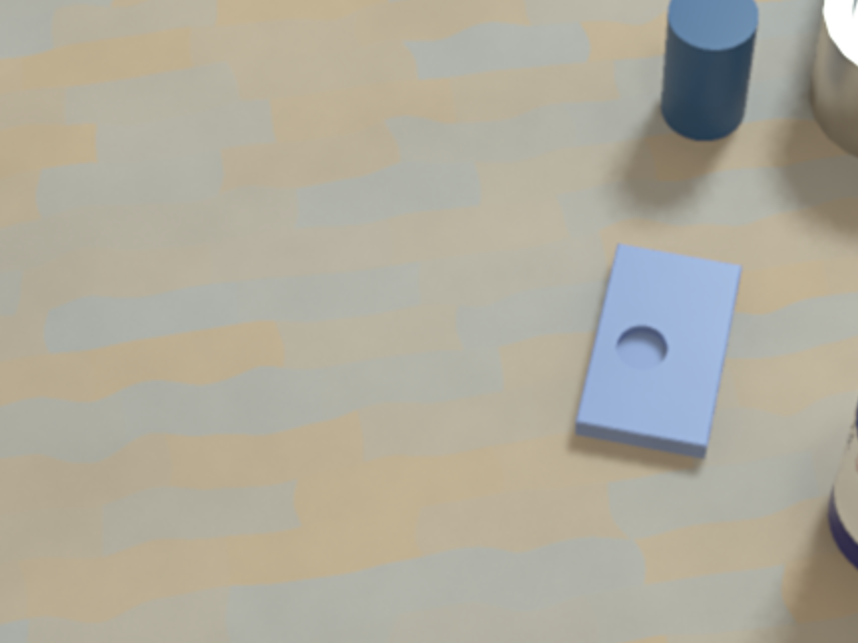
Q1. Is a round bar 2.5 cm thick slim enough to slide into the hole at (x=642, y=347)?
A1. no

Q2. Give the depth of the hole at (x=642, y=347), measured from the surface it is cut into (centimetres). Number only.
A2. 0.4

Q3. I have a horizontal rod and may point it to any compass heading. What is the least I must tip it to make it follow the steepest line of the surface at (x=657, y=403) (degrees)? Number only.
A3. 0

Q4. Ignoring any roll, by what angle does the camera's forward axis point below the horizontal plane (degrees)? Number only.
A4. 59

